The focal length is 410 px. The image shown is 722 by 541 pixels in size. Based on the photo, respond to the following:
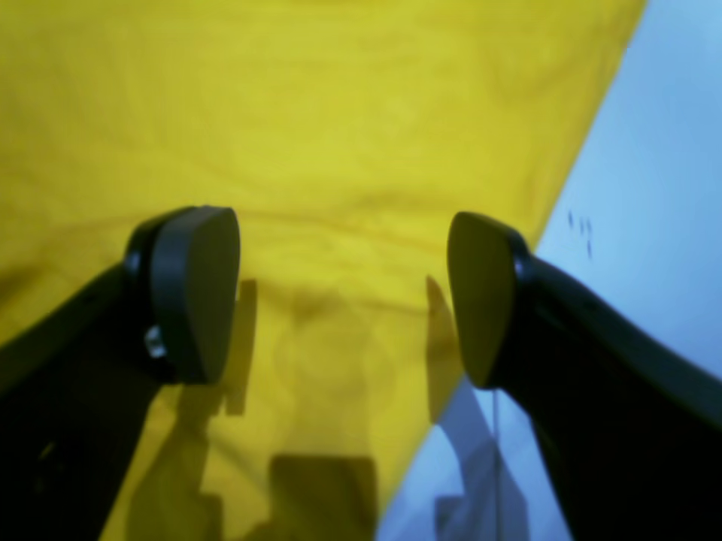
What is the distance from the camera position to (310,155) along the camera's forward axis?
0.161 m

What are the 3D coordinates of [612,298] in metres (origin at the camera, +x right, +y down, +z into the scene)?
(0.092, 0.010, 0.156)

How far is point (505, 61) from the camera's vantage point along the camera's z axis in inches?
6.64

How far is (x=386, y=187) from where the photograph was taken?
0.525 ft

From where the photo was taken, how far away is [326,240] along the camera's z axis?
0.513 ft

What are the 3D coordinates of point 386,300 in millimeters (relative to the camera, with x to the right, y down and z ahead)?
(9, 11, 154)

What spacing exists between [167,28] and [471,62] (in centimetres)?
12.7

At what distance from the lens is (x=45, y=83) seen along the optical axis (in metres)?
0.163

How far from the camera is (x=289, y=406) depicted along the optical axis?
148 mm

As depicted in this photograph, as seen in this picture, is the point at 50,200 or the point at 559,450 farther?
the point at 50,200

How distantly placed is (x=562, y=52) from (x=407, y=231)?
0.098 metres

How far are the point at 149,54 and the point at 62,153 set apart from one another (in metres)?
0.054

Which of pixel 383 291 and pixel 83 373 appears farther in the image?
pixel 383 291

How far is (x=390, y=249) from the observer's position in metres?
0.156

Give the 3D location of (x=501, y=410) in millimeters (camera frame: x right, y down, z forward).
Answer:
(50, 50, 149)

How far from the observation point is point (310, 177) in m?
0.160

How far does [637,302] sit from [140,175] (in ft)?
0.641

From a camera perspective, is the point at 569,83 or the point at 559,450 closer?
the point at 559,450

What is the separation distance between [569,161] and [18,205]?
0.217 metres

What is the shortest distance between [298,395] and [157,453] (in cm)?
5.7

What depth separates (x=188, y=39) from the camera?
0.549 feet
